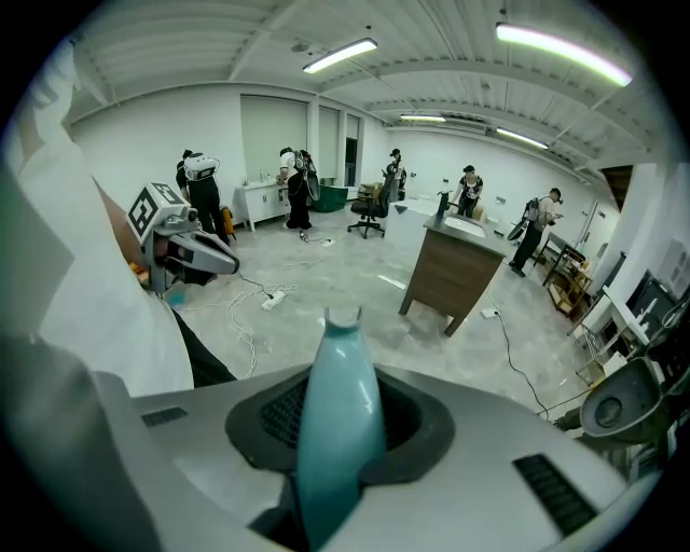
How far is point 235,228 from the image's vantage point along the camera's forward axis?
2.750 m

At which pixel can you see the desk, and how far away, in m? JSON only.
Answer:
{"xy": [453, 268], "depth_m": 0.873}

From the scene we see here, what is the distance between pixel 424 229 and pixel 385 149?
4.478 metres

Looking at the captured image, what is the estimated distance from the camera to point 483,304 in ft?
4.575

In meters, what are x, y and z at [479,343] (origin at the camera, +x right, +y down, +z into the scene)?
(1.087, 0.498, 1.050)

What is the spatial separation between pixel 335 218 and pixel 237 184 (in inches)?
78.41

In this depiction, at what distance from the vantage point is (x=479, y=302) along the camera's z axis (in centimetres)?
142.4

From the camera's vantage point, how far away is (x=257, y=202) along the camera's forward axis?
96.39 inches

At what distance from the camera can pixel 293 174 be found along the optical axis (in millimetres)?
2163

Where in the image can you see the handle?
(339, 419)

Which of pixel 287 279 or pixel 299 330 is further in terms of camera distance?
pixel 287 279

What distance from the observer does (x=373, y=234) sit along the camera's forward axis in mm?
2608

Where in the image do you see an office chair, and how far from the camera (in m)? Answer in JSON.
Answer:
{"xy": [369, 212], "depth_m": 2.266}

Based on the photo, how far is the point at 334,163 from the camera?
3798 mm

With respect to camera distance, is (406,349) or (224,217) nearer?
(406,349)

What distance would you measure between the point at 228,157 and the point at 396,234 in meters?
3.100

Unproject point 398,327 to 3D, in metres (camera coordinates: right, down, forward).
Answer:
(0.413, 0.350, 1.196)

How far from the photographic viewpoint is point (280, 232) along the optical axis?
8.357ft

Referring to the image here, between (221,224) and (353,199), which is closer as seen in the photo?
(221,224)

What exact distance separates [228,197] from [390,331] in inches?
130.09
